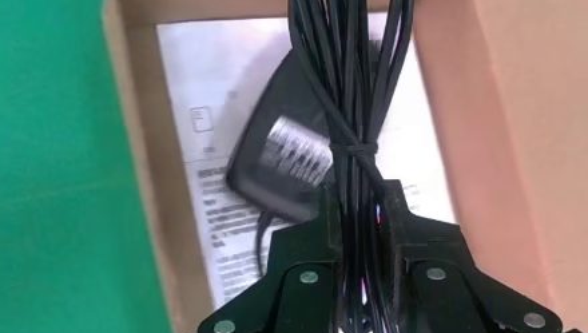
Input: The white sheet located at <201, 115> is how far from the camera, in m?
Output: 0.276
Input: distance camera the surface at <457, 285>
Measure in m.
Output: 0.108
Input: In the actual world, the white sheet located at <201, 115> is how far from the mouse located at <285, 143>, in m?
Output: 0.041
